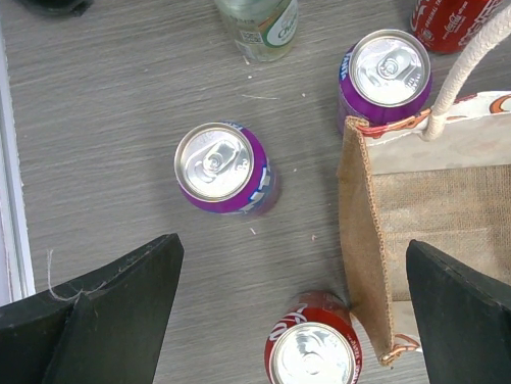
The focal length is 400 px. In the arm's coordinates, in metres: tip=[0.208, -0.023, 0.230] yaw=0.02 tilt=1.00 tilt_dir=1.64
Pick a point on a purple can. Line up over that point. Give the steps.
Purple can: at (386, 77)
Where the gripper would land: (314, 244)
Error right in the image ≈ 0.052 m
Error up in the image ≈ 0.111 m
Image right, in the arm's axes = (cos(yaw), sin(yaw)) = (cos(0.02), sin(0.02)) = (1.000, 0.020)
Image up, in the arm's axes = (-sin(yaw), cos(yaw)) = (-0.020, 1.000)
Move = error right · image right + error up · image up = 0.052 · (1.000, 0.020) + 0.111 · (-0.020, 1.000) = (0.050, 0.112) m
Target = tip + move = (0.208, -0.023) + (0.050, 0.112) = (0.258, 0.089) m
Distance to move = √(0.050² + 0.112²) = 0.123 m
Lined up to begin with (within 0.02 m)? 0.123 ≥ 0.02, so no
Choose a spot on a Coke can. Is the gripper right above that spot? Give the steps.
Coke can: at (313, 350)
Where the gripper would land: (314, 244)
Error right in the image ≈ 0.004 m
Error up in the image ≈ -0.066 m
Image right, in the arm's axes = (cos(yaw), sin(yaw)) = (cos(0.02), sin(0.02)) = (1.000, 0.020)
Image up, in the arm's axes = (-sin(yaw), cos(yaw)) = (-0.020, 1.000)
Move = error right · image right + error up · image up = 0.004 · (1.000, 0.020) + (-0.066) · (-0.020, 1.000) = (0.005, -0.066) m
Target = tip + move = (0.208, -0.023) + (0.005, -0.066) = (0.213, -0.089) m
Distance to move = √(0.005² + (-0.066)²) = 0.066 m
Lined up (within 0.02 m)? 0.066 ≥ 0.02, so no
